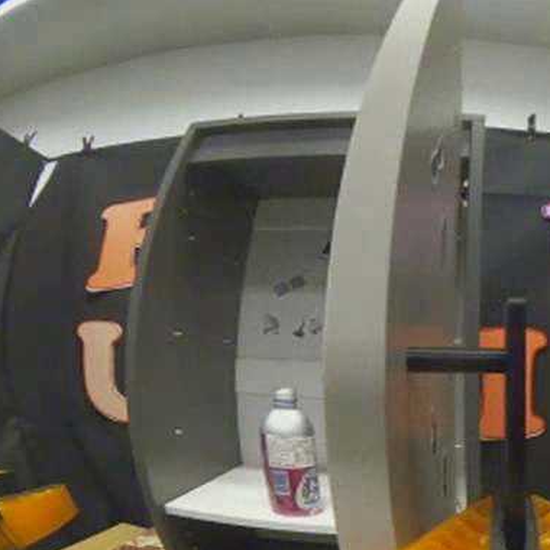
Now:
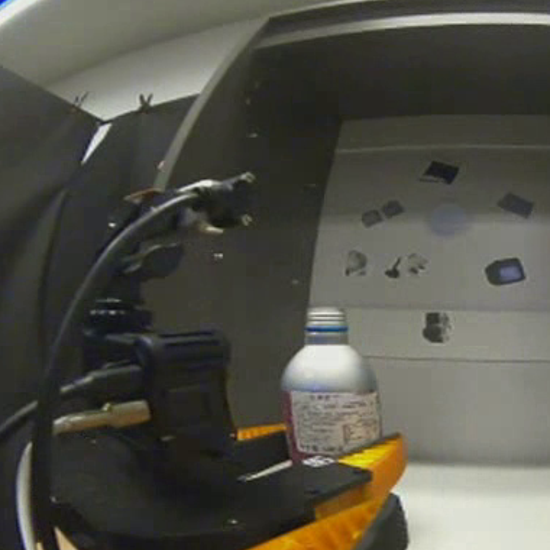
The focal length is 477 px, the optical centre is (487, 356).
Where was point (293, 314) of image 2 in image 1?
[224, 366]
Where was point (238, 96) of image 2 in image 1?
[178, 205]
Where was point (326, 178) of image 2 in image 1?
[246, 253]
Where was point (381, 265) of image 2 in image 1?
[289, 327]
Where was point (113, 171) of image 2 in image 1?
[58, 215]
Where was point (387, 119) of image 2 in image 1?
[295, 200]
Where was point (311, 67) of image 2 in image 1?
[235, 171]
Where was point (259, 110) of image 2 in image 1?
[196, 217]
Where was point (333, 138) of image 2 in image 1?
[252, 217]
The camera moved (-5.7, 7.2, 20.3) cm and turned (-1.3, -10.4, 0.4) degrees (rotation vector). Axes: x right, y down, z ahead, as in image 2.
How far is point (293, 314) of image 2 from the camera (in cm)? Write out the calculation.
In image 1: (224, 366)
Lens distortion: too large to triangulate
Depth ≈ 60.4 cm
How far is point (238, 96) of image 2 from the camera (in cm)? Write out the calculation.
In image 1: (178, 205)
Lens distortion: too large to triangulate
Depth ≈ 36.6 cm
